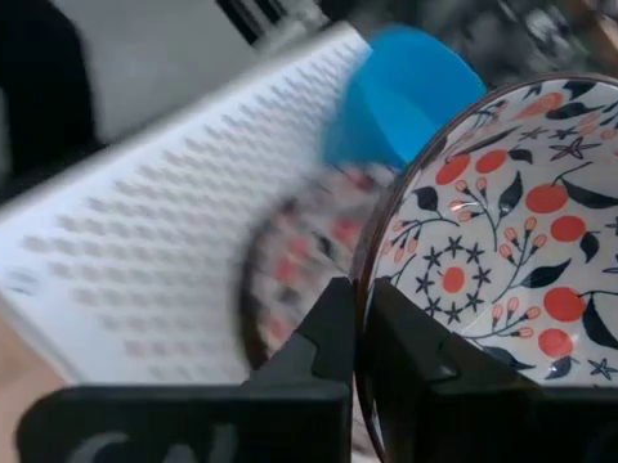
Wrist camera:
### In this picture, how far from the camera is the floral mini bowl near (x=545, y=220)? Reply in plain English.
It's 15.0cm away.

### please estimate depth for point (x=290, y=356)
Reply in plain English.
Looks like 6.3cm.

### What's the distance from my viewpoint to point (x=84, y=272)? Reply in plain English.
20.3cm or so.

### Could you figure out which of point (x=207, y=301) and point (x=589, y=232) is farther away? Reply in plain English.
Point (x=207, y=301) is further away.

### I'd like the distance from the camera to point (x=599, y=344). Reply in plain English.
About 14.8cm from the camera.

### Depth order question: does point (x=166, y=287) come after point (x=551, y=273) going away from the camera? Reply YES or NO.
YES

### Find the distance between the floral mini bowl near (x=545, y=220) and point (x=84, y=272). Reply in plain English.
Roughly 20.4cm.

### How far from point (x=599, y=344) is point (x=589, y=232)? Reply in plain English.
They're about 4.1cm apart.

